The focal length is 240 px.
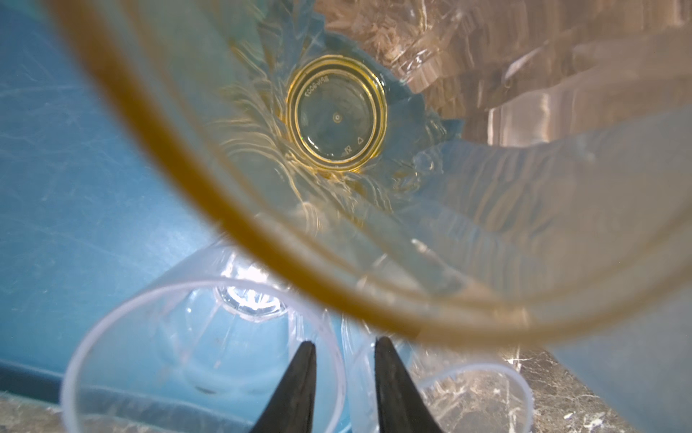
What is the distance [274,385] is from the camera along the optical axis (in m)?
0.173

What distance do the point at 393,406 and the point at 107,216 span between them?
0.175m

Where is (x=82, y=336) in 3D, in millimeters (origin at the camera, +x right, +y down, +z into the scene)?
(-168, 72, 154)

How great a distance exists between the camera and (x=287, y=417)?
6.0cm

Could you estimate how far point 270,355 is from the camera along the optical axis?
16.7 cm

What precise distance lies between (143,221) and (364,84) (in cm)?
15.3

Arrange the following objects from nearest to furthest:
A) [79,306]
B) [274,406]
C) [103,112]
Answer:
[274,406] < [103,112] < [79,306]

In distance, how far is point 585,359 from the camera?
256 mm

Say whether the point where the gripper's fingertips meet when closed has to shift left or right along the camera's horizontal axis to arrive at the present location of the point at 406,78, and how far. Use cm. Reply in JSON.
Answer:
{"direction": "right", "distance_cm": 3.9}

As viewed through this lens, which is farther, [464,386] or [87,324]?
[464,386]

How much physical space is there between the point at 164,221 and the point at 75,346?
3.90 inches

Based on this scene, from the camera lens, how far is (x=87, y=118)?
12.8 cm

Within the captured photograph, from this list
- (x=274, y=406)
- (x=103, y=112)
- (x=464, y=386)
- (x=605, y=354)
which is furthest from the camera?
(x=605, y=354)

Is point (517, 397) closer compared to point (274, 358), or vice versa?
point (274, 358)

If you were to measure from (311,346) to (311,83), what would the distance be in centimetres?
12.9

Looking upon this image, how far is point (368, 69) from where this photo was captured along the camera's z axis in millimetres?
146

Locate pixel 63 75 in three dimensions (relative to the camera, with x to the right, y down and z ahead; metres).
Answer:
(-0.142, -0.066, 0.122)

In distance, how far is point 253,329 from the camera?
16.1cm

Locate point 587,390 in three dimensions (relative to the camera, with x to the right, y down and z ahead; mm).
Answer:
(269, 183, 269)

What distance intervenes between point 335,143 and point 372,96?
0.117 feet

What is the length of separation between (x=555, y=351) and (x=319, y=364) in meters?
0.244

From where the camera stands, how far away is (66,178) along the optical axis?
0.132m

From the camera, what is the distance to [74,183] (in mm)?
133

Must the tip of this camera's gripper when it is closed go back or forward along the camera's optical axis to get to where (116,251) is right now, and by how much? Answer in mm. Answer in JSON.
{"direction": "forward", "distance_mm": 51}

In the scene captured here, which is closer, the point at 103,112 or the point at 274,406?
the point at 274,406

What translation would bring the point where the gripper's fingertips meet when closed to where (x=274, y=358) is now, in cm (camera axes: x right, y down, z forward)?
(-4.9, 4.3, 7.4)

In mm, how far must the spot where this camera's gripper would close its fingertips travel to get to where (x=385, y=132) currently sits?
121
